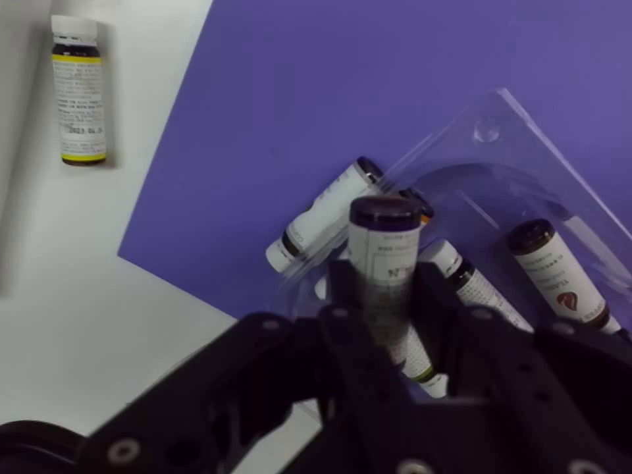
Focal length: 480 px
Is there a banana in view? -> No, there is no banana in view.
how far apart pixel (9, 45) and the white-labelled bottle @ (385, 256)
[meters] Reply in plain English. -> The distance from pixel (9, 45) to the white-labelled bottle @ (385, 256) is 0.227 metres.
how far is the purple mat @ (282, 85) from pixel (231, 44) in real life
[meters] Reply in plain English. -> Between pixel (231, 44) and the purple mat @ (282, 85), the distance is 0.034 metres.
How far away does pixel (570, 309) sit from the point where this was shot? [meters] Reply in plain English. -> The distance from the camera to pixel (570, 309) is 0.260 metres.
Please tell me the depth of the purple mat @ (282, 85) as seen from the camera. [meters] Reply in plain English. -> In camera coordinates, the purple mat @ (282, 85) has a depth of 0.258 metres.
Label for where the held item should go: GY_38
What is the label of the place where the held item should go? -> GY_38
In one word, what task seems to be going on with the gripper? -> Picking
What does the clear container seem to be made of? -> It seems to be made of transparent plastic.
